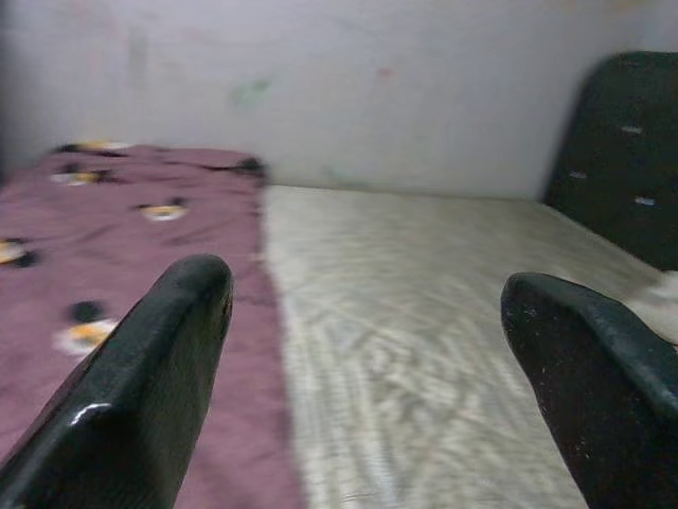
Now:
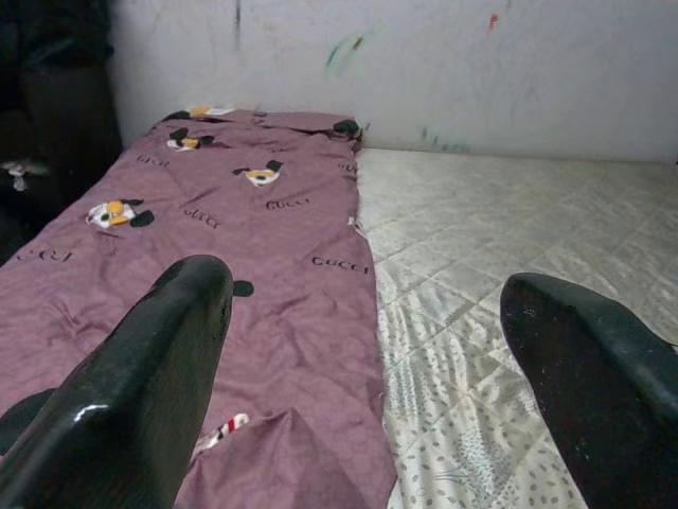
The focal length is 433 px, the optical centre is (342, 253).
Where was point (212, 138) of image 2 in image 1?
[109, 173]
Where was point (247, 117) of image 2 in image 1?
[147, 152]
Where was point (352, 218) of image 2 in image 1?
[257, 254]
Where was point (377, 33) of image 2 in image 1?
[280, 78]
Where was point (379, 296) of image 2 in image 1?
[285, 329]
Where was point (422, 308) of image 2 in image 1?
[326, 338]
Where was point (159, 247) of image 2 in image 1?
[49, 289]
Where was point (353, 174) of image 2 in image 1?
[258, 210]
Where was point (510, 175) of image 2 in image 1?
[405, 211]
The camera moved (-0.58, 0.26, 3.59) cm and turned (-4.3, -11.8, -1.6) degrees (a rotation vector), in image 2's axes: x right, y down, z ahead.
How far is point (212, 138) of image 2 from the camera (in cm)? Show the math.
Same point in image 1: (109, 173)
Lens distortion: small
Without the rotation = (109, 173) rotated by (4.3, 11.8, 1.6) degrees = (214, 142)
Shift in y = 142 - 138 = 4 px, too small to triangulate
Depth ≈ 120.5 cm
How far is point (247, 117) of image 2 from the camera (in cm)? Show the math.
Same point in image 1: (147, 152)
Lens distortion: small
Without the rotation = (147, 152) rotated by (4.3, 11.8, 1.6) degrees = (247, 121)
Shift in y = 121 - 117 = 4 px, too small to triangulate
Depth ≈ 128.7 cm
